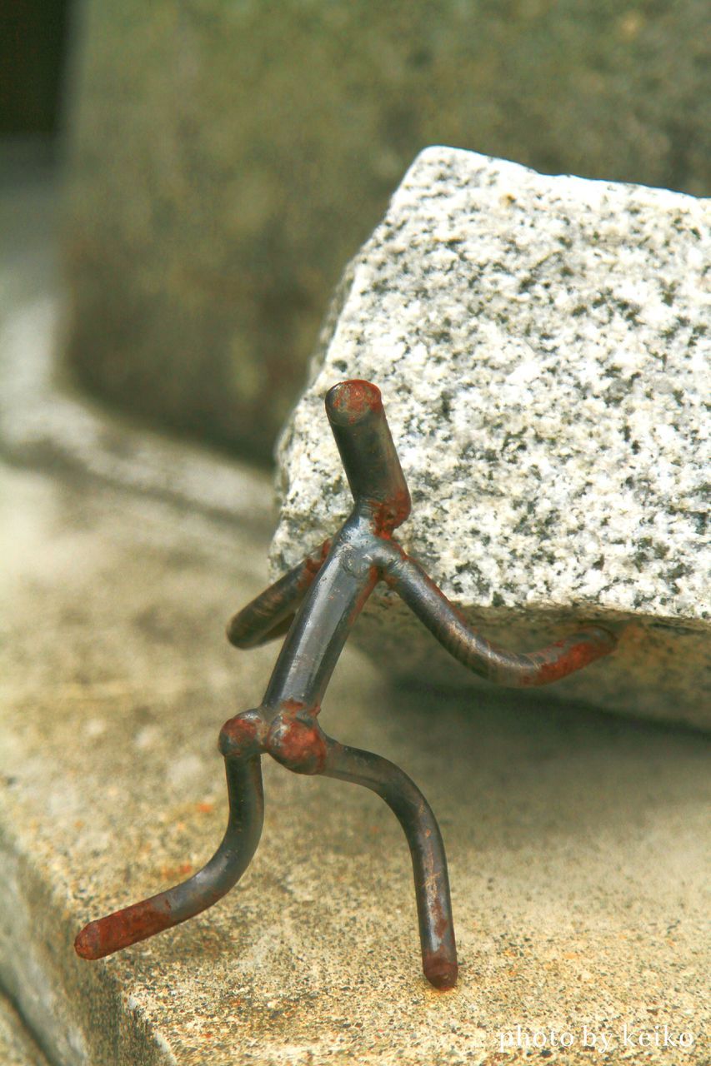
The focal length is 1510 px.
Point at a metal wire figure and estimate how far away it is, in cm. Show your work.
Pixel: (305, 684)
Edge pixels: (143, 939), (378, 389)
Size in the image = sqrt((378 - 143)**2 + (939 - 389)**2) = 598 px
Real size ~ 10.5 cm
Distance from the camera = focal length * real size / size in the image = 1510 * 10.5 / 598 = 26.5 cm
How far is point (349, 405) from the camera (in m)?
0.259
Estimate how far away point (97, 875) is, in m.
0.301
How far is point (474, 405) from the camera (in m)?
0.281
